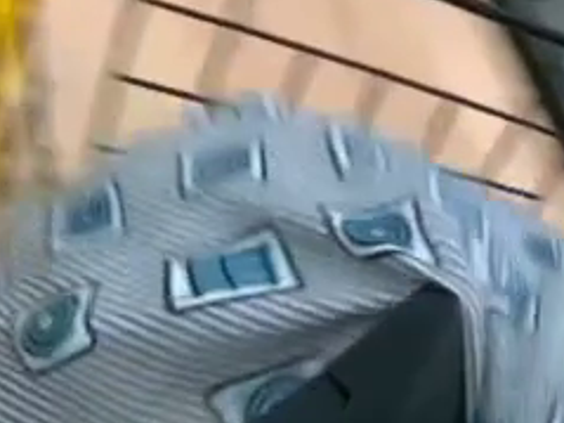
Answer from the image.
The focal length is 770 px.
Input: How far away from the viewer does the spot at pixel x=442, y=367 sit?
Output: about 3.3 in
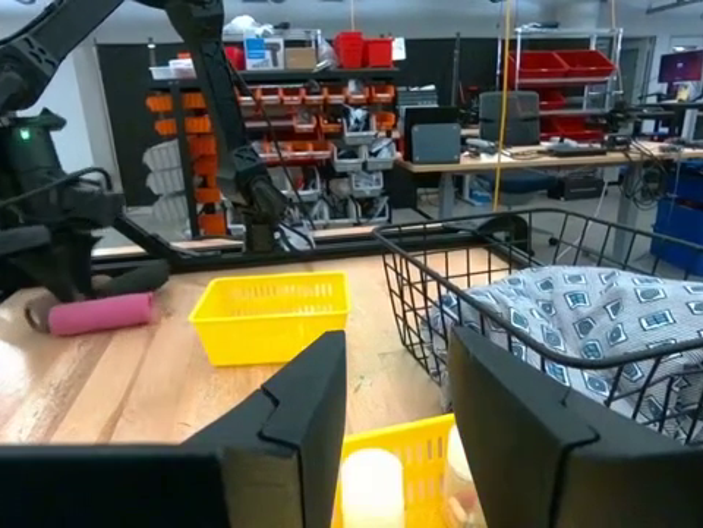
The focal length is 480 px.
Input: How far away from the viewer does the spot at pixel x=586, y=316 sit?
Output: about 14.7 in
